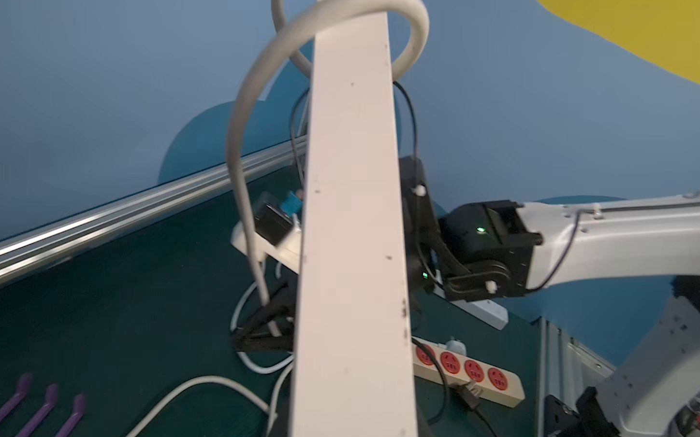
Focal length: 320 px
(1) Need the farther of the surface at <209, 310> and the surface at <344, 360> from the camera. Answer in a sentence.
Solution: The surface at <209, 310> is further.
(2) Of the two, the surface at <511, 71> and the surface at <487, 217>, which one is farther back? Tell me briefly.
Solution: Probably the surface at <511, 71>.
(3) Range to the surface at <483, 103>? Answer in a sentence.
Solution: That's 652mm.
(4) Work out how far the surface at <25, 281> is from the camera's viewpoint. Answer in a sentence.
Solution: That's 415mm.
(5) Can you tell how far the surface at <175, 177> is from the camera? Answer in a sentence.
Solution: That's 568mm.
